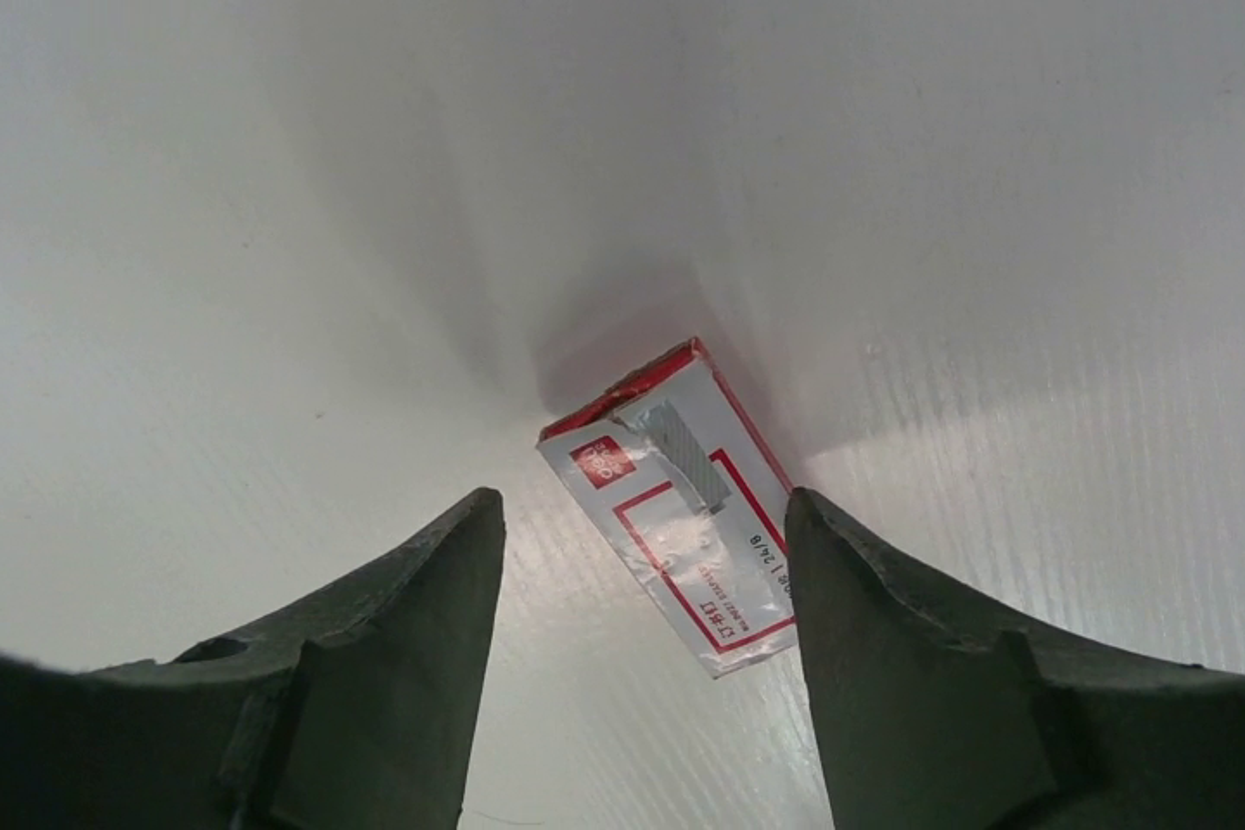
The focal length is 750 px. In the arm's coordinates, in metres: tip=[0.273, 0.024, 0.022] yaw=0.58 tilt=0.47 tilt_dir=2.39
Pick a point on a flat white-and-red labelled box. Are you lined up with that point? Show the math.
Flat white-and-red labelled box: pixel (692, 519)
Spot straight below the gripper: (647, 487)
Gap right in the image ~ 0.009 m
Gap up in the image ~ -0.007 m
Image right, in the arm's axes = (cos(yaw), sin(yaw)) = (cos(0.58), sin(0.58)) = (0.836, 0.548)
Image up, in the arm's axes = (-sin(yaw), cos(yaw)) = (-0.548, 0.836)
Move = gap right * image right + gap up * image up = 0.009 * (0.836, 0.548) + (-0.007) * (-0.548, 0.836) = (0.011, -0.001) m
Goal = tip + move = (0.273, 0.024) + (0.011, -0.001) = (0.284, 0.023) m
Length of the move = sqrt(0.011**2 + (-0.001)**2) = 0.011 m
Lined up (within 0.02 m)? 0.011 < 0.02, so yes
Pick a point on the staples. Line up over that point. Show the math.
Staples: pixel (685, 453)
Spot straight below the gripper: (647, 487)
Gap right in the image ~ 0.008 m
Gap up in the image ~ 0.008 m
Image right, in the arm's axes = (cos(yaw), sin(yaw)) = (cos(0.58), sin(0.58)) = (0.836, 0.548)
Image up, in the arm's axes = (-sin(yaw), cos(yaw)) = (-0.548, 0.836)
Move = gap right * image right + gap up * image up = 0.008 * (0.836, 0.548) + 0.008 * (-0.548, 0.836) = (0.002, 0.011) m
Goal = tip + move = (0.273, 0.024) + (0.002, 0.011) = (0.275, 0.035) m
Length of the move = sqrt(0.002**2 + 0.011**2) = 0.011 m
Lined up before the move (within 0.02 m)? 0.011 < 0.02, so yes
